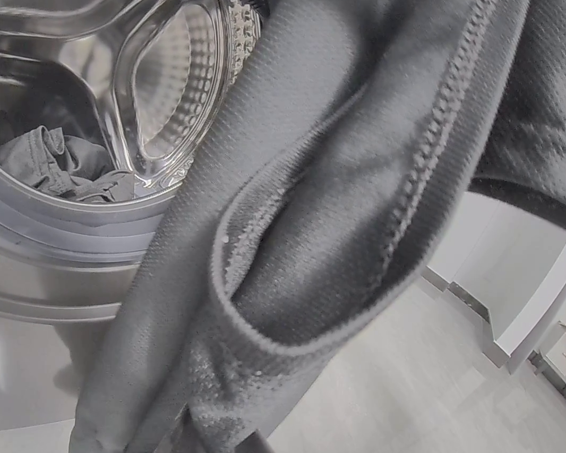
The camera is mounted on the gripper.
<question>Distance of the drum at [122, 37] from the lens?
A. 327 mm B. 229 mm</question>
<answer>A. 327 mm</answer>
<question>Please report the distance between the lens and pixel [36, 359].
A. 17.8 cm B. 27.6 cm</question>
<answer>A. 17.8 cm</answer>
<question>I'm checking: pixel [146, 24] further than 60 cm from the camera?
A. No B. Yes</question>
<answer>A. No</answer>
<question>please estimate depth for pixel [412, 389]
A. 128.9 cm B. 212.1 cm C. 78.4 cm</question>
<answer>C. 78.4 cm</answer>
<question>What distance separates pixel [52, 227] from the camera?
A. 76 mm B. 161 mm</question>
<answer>B. 161 mm</answer>
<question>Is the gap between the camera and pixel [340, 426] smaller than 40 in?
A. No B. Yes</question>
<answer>B. Yes</answer>
